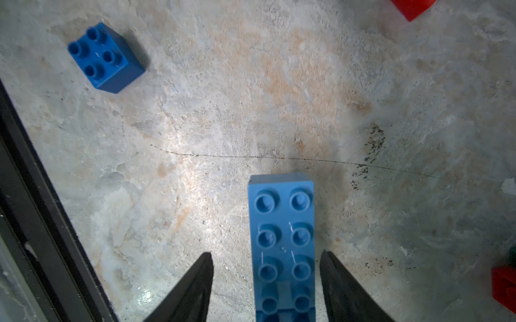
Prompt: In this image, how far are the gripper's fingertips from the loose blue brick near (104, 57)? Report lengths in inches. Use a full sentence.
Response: Right now, the loose blue brick near (104, 57) is 6.4 in from the gripper tips.

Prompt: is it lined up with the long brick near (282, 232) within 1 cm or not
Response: no

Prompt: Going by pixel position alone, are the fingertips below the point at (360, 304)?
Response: No.

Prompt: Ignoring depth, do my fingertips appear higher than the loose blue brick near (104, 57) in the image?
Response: No.

